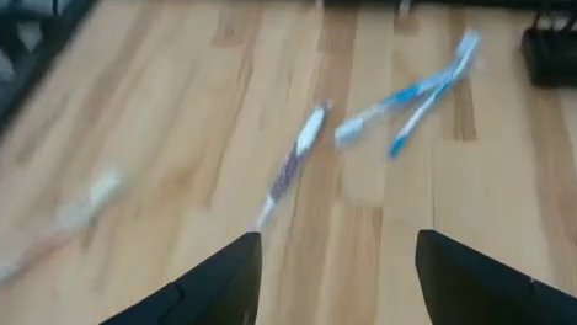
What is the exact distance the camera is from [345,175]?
0.37m

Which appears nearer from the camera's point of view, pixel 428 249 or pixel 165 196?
pixel 428 249

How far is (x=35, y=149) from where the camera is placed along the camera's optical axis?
42.3 centimetres

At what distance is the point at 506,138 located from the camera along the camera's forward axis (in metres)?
0.38

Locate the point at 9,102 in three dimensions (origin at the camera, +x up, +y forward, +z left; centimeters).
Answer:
(6.5, 44.9, 30.4)

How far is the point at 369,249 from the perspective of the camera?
1.085 ft

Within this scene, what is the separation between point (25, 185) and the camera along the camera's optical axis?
0.40 meters

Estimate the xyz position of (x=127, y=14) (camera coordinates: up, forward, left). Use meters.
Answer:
(0.196, 0.542, 0.212)

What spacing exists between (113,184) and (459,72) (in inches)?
14.66

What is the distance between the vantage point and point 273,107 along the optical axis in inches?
16.90

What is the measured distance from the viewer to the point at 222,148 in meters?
0.40

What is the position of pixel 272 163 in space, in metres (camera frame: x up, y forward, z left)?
(-0.001, 0.389, 0.015)

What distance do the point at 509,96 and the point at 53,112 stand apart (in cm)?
49.5

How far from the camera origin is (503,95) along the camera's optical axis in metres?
0.41

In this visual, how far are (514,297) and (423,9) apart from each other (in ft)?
1.67

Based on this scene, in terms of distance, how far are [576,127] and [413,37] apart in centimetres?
20.1

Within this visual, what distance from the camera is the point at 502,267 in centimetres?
7.9

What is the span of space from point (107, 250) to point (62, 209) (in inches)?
2.70

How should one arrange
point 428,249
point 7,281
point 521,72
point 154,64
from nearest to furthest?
point 428,249, point 7,281, point 521,72, point 154,64

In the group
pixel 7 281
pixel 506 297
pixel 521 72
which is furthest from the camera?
pixel 521 72

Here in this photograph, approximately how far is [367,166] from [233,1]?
0.31 m

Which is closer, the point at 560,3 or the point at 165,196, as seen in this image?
the point at 165,196

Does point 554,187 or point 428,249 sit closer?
point 428,249
